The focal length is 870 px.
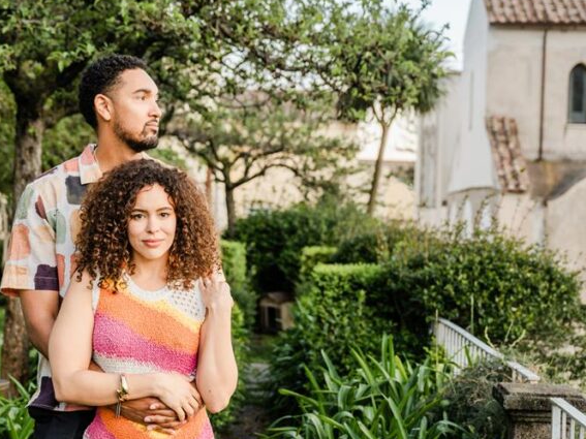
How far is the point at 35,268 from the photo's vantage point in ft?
9.52

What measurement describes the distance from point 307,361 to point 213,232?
281 inches

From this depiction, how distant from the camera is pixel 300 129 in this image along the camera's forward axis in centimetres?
2501

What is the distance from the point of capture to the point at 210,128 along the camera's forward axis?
65.2 feet

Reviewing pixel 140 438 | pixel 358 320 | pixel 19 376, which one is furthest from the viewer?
pixel 358 320

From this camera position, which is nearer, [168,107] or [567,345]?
[567,345]

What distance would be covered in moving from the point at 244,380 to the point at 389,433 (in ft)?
16.9

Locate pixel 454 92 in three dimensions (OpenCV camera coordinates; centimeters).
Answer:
(590, -467, 3234)

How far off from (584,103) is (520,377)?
745 inches

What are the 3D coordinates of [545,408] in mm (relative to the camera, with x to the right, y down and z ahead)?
(1341, 1009, 4715)

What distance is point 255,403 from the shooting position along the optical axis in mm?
10086

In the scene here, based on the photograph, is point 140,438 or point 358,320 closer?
point 140,438

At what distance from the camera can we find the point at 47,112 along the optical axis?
893cm

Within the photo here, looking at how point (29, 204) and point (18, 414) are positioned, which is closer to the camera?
point (29, 204)

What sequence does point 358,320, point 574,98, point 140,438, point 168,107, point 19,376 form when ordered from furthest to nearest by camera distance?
point 574,98
point 168,107
point 358,320
point 19,376
point 140,438

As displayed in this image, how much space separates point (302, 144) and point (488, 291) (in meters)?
16.6

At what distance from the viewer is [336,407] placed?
6.01 metres

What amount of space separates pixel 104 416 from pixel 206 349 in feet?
1.22

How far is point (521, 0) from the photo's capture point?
22.8m

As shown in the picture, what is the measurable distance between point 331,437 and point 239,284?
11.1 meters

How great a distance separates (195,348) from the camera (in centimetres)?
264

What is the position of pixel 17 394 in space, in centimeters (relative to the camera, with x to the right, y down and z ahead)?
(-246, 156, 758)

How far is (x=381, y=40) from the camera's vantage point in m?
7.41
